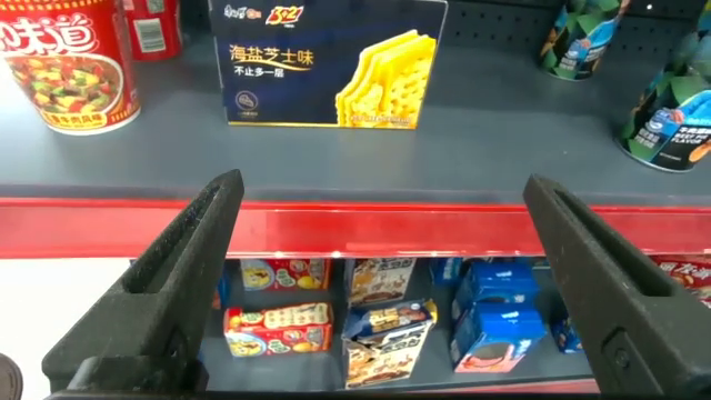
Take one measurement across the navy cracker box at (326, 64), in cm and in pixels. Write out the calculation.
Actual size: about 15.5 cm
Endpoints: (218, 64), (431, 64)
Size in pixels = 431 - 218 = 213 px
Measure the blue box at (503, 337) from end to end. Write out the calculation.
Actual size: about 12.3 cm
Endpoints: (454, 337), (542, 337)
Size in pixels = 542 - 454 = 88 px
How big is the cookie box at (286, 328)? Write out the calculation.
Actual size: about 14.7 cm
Endpoints: (225, 333), (331, 326)
Size in pixels = sqrt((331 - 225)^2 + (333 - 326)^2) = 106 px
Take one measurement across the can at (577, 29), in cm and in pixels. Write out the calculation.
Actual size: about 6.2 cm
Endpoints: (556, 19), (606, 45)
Size in pixels = sqrt((606 - 556)^2 + (45 - 19)^2) = 56 px
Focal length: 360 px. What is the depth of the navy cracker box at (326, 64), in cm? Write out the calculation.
Depth = focal length * actual size / size in pixels = 360 * 15.5 / 213 = 26.2 cm
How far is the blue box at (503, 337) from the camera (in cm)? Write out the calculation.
Depth = focal length * actual size / size in pixels = 360 * 12.3 / 88 = 50.3 cm
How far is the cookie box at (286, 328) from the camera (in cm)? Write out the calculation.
Depth = focal length * actual size / size in pixels = 360 * 14.7 / 106 = 49.9 cm
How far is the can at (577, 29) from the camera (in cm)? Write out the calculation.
Depth = focal length * actual size / size in pixels = 360 * 6.2 / 56 = 39.9 cm
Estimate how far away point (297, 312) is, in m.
0.525
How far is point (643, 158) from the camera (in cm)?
31.1
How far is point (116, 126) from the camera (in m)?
0.265
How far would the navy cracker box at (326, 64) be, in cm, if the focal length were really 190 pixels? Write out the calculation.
Depth = focal length * actual size / size in pixels = 190 * 15.5 / 213 = 13.8 cm
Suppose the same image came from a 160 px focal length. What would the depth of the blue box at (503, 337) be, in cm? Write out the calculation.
Depth = focal length * actual size / size in pixels = 160 * 12.3 / 88 = 22.4 cm
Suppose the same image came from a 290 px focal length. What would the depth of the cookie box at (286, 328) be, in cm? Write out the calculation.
Depth = focal length * actual size / size in pixels = 290 * 14.7 / 106 = 40.2 cm
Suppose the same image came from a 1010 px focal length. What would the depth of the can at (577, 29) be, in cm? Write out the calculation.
Depth = focal length * actual size / size in pixels = 1010 * 6.2 / 56 = 111.8 cm
